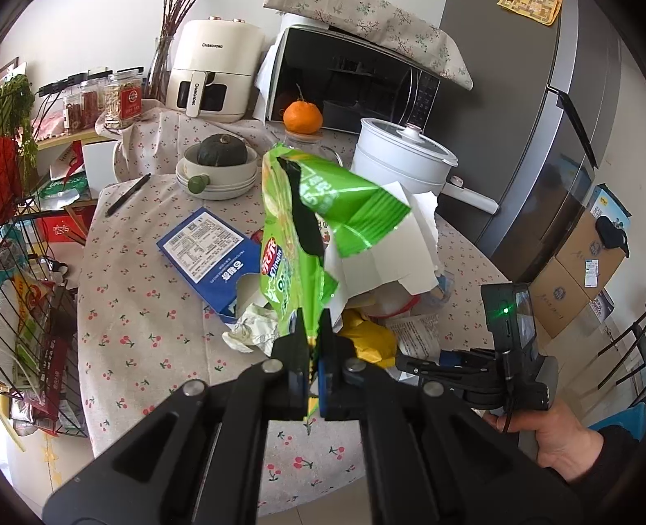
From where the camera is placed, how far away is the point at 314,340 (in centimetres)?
9.3

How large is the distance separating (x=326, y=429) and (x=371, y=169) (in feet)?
1.49

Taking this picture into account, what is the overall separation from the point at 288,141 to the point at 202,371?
0.45 meters

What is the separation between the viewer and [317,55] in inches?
16.40

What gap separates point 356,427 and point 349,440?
0.02m

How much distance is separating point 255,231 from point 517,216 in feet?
2.19

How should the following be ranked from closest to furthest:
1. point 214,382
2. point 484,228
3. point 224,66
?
point 214,382 → point 224,66 → point 484,228

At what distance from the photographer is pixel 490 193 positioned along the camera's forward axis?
0.61 meters

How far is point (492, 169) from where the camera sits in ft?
1.92

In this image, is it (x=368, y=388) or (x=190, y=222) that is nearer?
(x=368, y=388)

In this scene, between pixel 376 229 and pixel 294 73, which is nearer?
pixel 376 229

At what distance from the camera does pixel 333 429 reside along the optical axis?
20.2cm

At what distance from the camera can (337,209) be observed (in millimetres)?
86

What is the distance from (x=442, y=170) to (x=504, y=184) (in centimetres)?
30.5

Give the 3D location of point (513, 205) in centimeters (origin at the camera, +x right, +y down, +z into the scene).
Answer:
(53.0, -15.1, 53.8)

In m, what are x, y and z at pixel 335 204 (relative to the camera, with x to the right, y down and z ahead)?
(0.004, -0.020, 0.086)

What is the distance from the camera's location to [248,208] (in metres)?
0.44

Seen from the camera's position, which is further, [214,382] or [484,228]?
[484,228]

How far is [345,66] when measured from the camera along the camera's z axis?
452 millimetres

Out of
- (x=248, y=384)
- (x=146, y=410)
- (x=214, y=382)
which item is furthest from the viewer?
(x=214, y=382)

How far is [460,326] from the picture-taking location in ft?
1.14

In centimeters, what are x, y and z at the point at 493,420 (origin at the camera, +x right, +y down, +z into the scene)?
(13.7, 12.7, 13.6)

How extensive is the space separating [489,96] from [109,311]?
1001 mm
